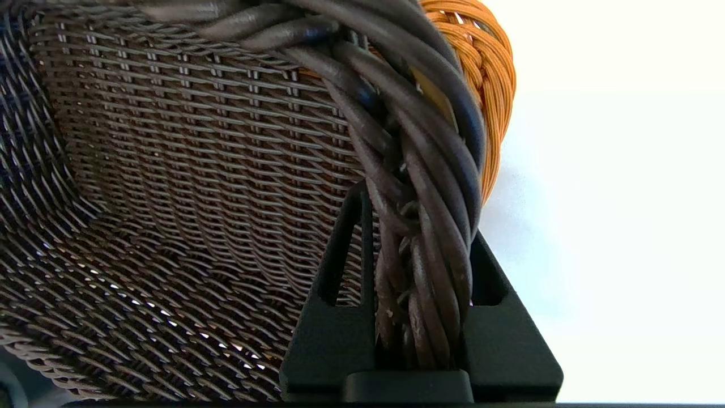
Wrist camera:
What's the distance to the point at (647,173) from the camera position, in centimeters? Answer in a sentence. In this image, the depth of the point at (647,173) is roughly 20.4 centimeters.
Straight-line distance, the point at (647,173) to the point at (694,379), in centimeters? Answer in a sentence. Going straight from the point at (647,173) to the point at (694,379) covers 13.1 centimeters.
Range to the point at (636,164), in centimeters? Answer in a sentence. In camera coordinates, the point at (636,164) has a depth of 20.5 centimeters.
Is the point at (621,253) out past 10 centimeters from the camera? yep
